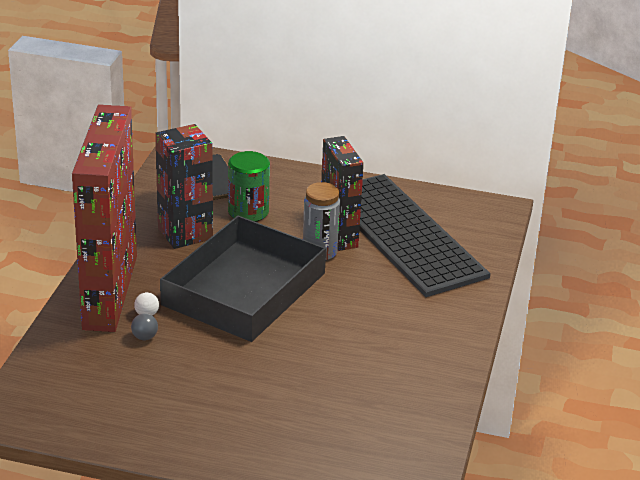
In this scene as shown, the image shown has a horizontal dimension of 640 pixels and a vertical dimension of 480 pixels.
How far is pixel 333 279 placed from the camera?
8.295 feet

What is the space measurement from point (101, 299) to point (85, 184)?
21.4 cm

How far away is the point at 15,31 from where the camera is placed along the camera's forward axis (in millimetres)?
4846

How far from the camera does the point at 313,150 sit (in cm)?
300.6

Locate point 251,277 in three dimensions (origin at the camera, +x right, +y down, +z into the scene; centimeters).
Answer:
(-11.6, 6.4, 251.9)

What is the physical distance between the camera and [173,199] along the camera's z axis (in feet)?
8.293

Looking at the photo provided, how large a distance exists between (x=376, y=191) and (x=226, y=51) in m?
0.450

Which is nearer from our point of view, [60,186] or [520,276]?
[520,276]

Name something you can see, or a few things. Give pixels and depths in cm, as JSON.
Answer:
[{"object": "ball", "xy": [144, 326], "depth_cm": 234.3}]

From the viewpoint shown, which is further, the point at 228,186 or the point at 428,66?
the point at 428,66

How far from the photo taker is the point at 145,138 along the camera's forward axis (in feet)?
14.131

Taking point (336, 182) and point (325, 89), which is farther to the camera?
point (325, 89)

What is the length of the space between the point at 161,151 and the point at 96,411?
509mm

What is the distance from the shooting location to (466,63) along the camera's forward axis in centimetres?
281.6

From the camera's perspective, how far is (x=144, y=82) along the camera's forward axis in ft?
15.058

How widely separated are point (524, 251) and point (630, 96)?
5.835ft

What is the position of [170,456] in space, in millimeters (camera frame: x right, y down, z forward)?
(-216, 313, 2148)

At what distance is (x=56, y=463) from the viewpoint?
2.147 meters
